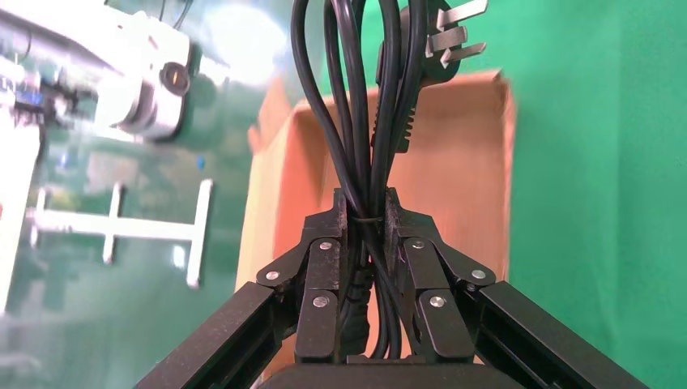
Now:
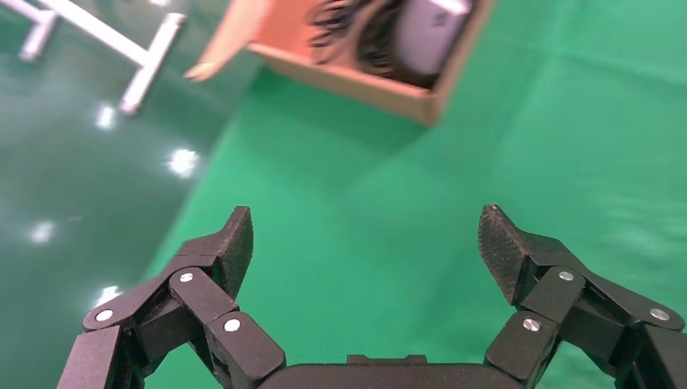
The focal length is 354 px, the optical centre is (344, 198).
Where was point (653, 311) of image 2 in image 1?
on the gripper
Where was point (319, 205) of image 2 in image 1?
out of view
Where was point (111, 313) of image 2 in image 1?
on the gripper
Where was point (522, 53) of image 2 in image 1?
[562, 289]
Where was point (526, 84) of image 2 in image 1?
[585, 334]
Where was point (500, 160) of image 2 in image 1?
out of view
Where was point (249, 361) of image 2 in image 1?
on the gripper
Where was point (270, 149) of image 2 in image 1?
out of view
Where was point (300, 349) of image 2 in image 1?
out of view
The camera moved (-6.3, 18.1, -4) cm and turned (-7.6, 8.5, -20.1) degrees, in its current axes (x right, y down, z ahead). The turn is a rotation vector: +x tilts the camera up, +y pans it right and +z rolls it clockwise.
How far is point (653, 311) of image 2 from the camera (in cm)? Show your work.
In image 1: it moves with the camera, so can't triangulate
Estimated depth ≈ 9.2 cm
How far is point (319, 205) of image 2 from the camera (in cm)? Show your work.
In image 1: out of view, so can't triangulate
Estimated depth ≈ 32.2 cm
